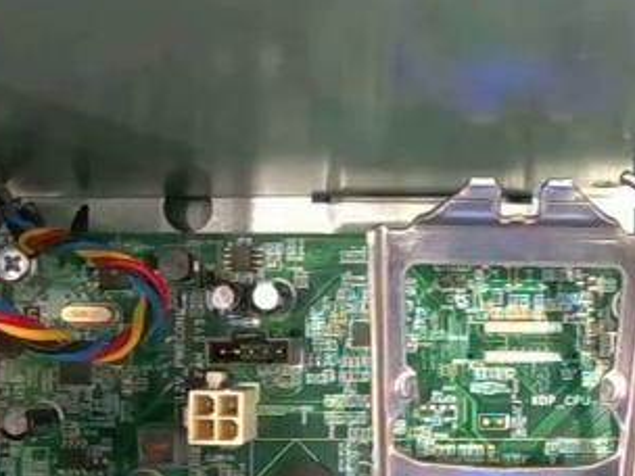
Q1. what is distance between the green circuit board near (147, 435) and the spot at (416, 65)
A: 10.1 cm B: 21.1 cm
A1. A

Q2. How far away does the spot at (462, 30) sit from the point where this was shot?
A: 1.0 cm B: 2.0 cm C: 3.9 cm D: 7.7 cm
A2. D

Q3. How far is the spot at (255, 330) to the spot at (473, 230)?
A: 5.0 cm B: 3.6 cm C: 2.5 cm D: 1.8 cm
A3. A

